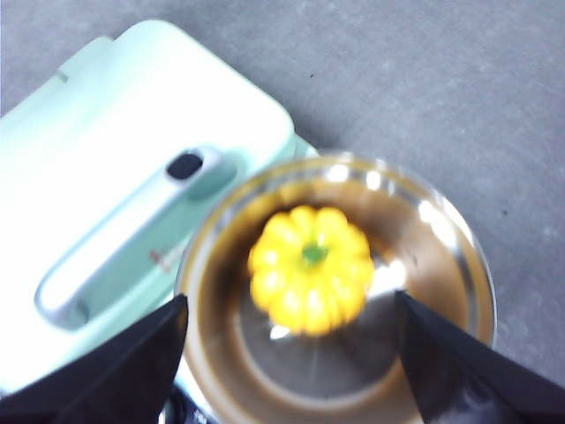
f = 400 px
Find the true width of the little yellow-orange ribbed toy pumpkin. About 3.0 inches
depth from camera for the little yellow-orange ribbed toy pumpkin About 9.2 inches
